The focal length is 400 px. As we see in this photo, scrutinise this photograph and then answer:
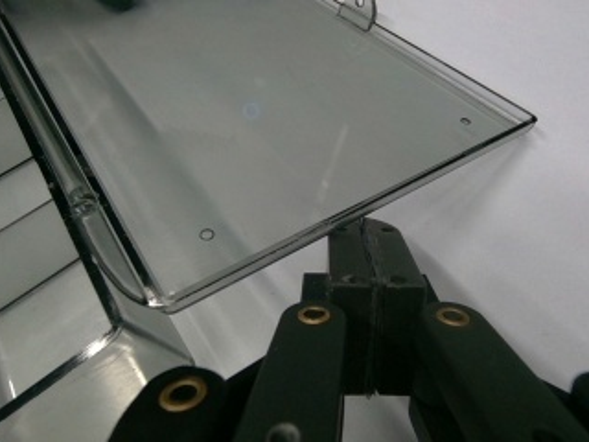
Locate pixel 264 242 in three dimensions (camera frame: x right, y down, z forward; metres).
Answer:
(-0.009, 0.007, 0.125)

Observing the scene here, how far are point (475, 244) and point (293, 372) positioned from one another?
78 millimetres

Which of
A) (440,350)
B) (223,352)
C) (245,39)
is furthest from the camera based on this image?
(245,39)

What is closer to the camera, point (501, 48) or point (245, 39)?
point (501, 48)

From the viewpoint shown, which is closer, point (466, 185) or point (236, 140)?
point (466, 185)

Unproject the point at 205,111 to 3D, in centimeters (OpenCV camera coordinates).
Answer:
(-3.5, -4.4, 16.3)

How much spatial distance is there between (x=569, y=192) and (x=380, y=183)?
5.6 cm

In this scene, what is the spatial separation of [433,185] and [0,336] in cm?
14.1

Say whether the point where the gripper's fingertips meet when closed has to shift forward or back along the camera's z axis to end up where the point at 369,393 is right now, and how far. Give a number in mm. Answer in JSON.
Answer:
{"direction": "back", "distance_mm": 35}

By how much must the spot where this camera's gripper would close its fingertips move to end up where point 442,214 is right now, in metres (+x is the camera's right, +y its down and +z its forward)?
(0.029, -0.008, 0.007)

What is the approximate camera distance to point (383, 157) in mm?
134

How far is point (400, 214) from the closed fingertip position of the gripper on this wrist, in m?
0.02

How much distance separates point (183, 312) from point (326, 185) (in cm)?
5.9

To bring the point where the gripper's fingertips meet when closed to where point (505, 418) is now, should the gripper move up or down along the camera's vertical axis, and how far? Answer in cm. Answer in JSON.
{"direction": "down", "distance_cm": 1.7}

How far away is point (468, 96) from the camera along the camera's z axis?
14.0cm

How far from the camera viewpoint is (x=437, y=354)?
5.9 cm

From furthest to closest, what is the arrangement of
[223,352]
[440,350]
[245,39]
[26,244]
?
1. [245,39]
2. [26,244]
3. [223,352]
4. [440,350]

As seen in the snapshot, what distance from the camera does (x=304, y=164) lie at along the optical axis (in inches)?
5.45

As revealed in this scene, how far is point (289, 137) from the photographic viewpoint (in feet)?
0.48

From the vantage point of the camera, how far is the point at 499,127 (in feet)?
0.43

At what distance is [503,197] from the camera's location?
0.12m

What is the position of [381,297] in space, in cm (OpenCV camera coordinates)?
(1.6, 1.4, 7.1)

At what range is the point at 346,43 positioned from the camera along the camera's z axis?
169mm

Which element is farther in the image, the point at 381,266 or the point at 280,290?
the point at 280,290

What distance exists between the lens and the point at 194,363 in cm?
10.9

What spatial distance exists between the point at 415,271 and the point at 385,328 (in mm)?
12

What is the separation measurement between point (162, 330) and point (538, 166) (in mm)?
123
